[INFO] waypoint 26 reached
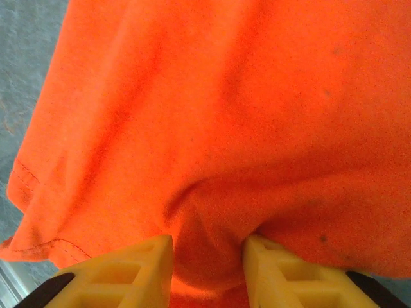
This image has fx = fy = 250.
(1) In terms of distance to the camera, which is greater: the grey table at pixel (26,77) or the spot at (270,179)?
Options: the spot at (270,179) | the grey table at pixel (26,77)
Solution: the grey table at pixel (26,77)
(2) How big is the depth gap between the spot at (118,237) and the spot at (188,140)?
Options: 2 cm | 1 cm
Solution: 2 cm
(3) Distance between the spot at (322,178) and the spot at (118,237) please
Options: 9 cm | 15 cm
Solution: 9 cm
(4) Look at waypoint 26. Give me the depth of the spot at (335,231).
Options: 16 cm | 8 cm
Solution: 8 cm
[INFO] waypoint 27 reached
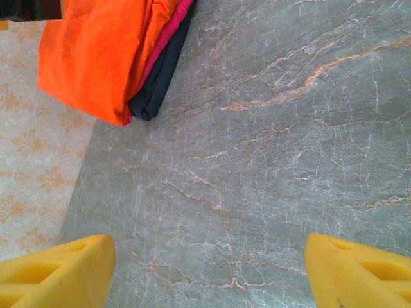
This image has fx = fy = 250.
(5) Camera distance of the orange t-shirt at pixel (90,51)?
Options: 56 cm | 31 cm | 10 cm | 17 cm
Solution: 31 cm
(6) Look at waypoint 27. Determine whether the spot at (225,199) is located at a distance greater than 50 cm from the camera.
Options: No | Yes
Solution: No
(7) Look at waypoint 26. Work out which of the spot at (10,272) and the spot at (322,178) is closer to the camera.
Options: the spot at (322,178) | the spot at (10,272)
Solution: the spot at (322,178)
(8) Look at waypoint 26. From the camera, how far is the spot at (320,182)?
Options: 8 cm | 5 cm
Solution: 8 cm
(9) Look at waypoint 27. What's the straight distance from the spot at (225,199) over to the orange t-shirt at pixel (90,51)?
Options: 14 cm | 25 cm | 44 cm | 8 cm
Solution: 25 cm
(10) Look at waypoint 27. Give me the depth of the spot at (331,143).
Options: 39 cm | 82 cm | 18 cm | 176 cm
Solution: 18 cm
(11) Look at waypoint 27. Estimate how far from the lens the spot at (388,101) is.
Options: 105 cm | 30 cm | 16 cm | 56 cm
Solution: 16 cm
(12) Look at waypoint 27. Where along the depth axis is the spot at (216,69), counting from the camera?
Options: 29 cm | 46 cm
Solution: 29 cm
